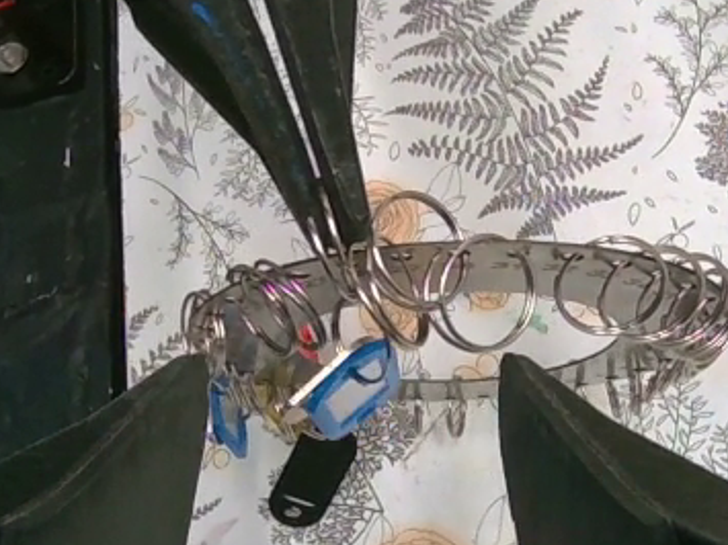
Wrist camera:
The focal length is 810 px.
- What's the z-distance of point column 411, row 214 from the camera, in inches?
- Depth: 13.6 inches.
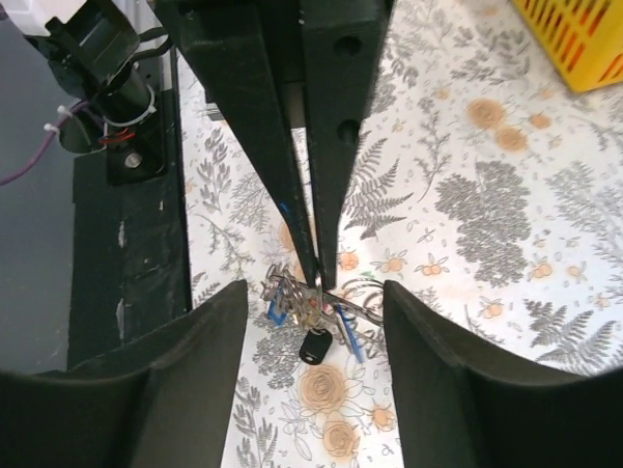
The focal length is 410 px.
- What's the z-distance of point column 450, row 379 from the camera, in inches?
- Depth: 2.8 inches.
